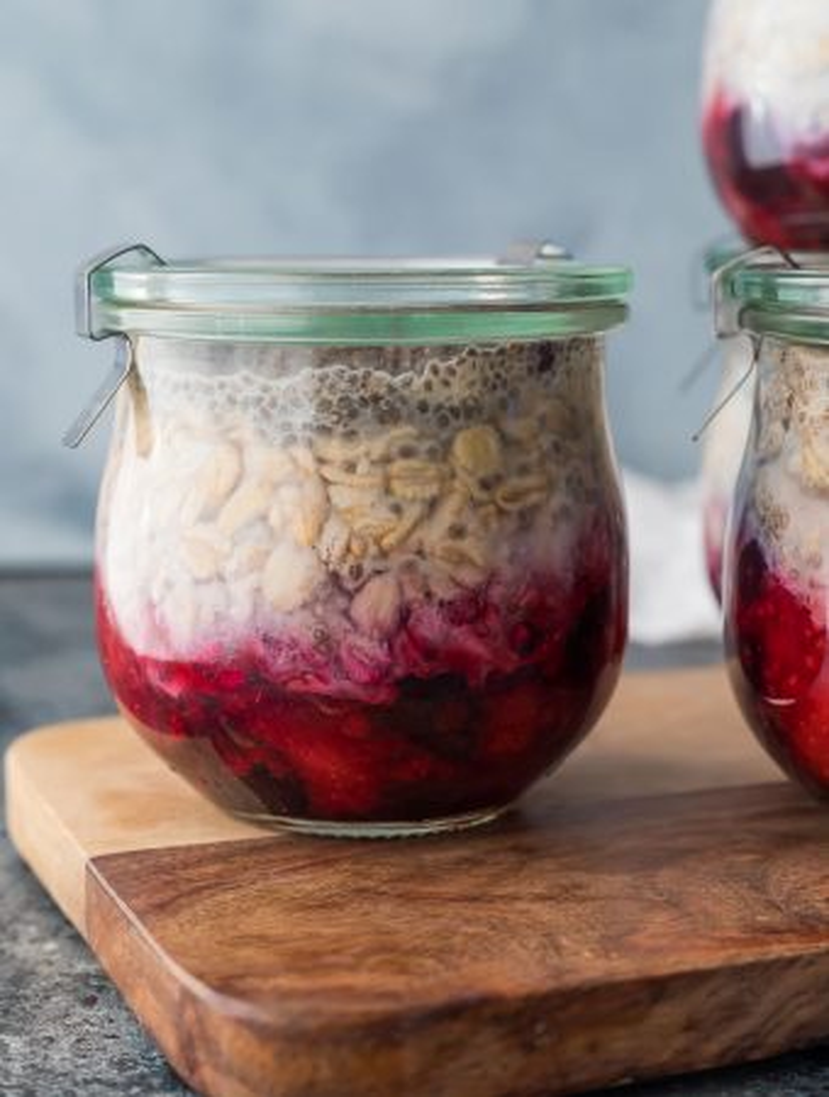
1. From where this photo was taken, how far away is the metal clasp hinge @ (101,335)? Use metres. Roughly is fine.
roughly 0.46 m
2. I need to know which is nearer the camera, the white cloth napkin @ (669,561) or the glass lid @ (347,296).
the glass lid
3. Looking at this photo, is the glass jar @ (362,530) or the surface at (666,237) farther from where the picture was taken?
the surface at (666,237)
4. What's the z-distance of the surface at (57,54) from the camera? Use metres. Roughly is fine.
roughly 0.79 m
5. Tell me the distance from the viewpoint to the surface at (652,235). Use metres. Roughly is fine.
roughly 0.86 m
